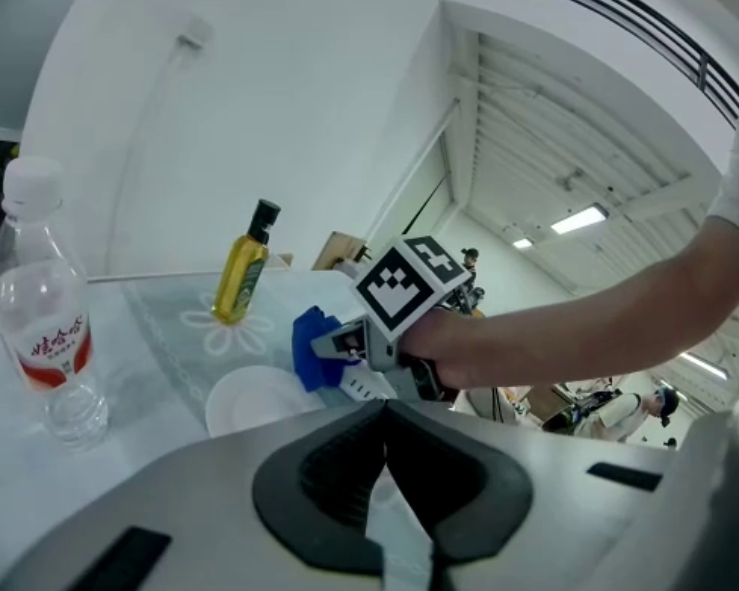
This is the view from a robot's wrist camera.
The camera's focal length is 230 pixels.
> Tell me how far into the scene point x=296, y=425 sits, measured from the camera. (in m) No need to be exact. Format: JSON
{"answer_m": 0.08}
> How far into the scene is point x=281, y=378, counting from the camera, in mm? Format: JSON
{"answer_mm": 304}
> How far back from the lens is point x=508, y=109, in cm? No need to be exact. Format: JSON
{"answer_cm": 162}
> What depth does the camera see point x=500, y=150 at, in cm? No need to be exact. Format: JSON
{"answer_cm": 237}
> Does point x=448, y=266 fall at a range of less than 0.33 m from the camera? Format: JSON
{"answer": true}
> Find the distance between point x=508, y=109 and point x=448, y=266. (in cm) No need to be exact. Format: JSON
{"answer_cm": 263}
